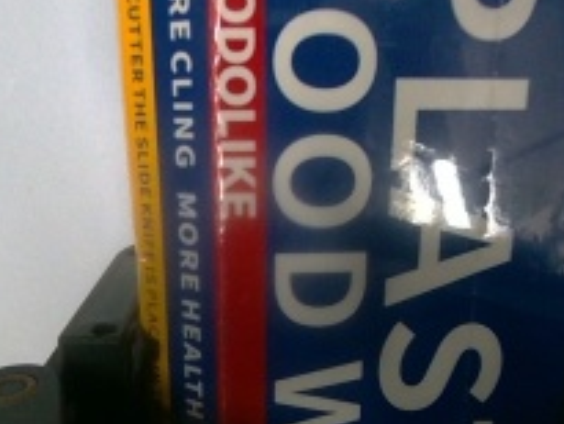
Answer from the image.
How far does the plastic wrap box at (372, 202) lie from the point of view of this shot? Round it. Its depth is about 7 cm.
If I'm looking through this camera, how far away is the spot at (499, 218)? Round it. The spot at (499, 218) sits about 7 cm away.
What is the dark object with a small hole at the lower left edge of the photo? It looks like part of the gripper that the camera is mounted on.
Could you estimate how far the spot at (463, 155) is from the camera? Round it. 7 cm from the camera.
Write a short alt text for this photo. Close-up of a blue plastic food wrap box
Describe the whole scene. A blue package with large white lettering, a red stripe and a yellow edge fills most of the view, with its text running sideways. A glare shines on its glossy surface. A dark gripper part shows at the lower left against a plain pale background.
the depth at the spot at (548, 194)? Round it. Its depth is about 7 cm.
